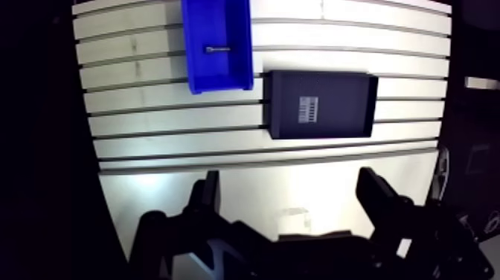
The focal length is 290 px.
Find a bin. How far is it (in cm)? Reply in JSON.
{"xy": [219, 77], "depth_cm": 49.6}
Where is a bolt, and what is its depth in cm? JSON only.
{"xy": [218, 49], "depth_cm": 47.5}
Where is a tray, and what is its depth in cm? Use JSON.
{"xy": [347, 104], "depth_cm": 53.2}
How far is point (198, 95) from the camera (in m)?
0.517
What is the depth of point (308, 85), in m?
0.514
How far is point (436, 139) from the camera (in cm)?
58.7
